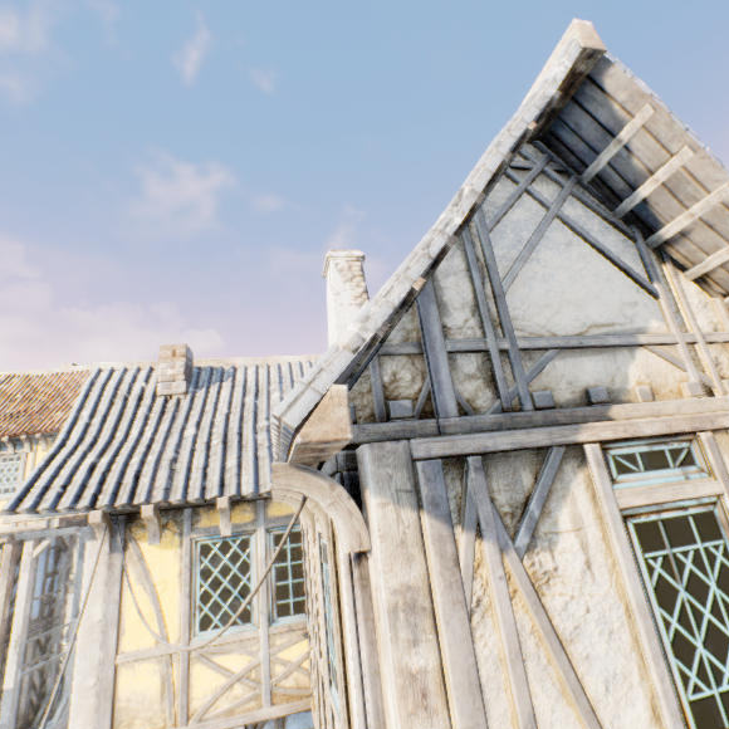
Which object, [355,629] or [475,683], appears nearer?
[475,683]

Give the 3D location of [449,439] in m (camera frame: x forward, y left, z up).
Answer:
(2.55, -0.54, -0.48)

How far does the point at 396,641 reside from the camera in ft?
7.09

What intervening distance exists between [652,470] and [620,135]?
8.98 feet

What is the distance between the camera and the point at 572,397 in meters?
3.05

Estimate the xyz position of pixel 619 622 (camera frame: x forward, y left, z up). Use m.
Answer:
(2.45, -1.53, -1.56)

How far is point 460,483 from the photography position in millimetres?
2526

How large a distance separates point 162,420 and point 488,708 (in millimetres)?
6799

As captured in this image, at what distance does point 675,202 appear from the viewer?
3.46 metres

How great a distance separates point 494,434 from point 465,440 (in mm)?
212

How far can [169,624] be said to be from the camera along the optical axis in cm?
566

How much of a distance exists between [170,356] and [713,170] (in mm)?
8444

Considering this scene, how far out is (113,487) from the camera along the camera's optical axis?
5.79 meters

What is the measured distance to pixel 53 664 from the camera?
45.3 feet

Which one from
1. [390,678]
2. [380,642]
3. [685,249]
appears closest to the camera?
[390,678]

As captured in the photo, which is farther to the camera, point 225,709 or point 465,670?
point 225,709

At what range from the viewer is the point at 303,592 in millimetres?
6147

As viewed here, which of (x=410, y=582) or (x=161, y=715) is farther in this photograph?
(x=161, y=715)

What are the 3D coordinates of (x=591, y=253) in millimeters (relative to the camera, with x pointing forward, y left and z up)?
(3604, -2023, 990)

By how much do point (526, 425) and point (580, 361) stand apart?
31.6 inches

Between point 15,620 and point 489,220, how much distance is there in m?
16.7

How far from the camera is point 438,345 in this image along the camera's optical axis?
2911 millimetres

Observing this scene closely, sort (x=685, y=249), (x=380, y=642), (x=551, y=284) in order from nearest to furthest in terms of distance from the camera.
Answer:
(x=380, y=642)
(x=551, y=284)
(x=685, y=249)
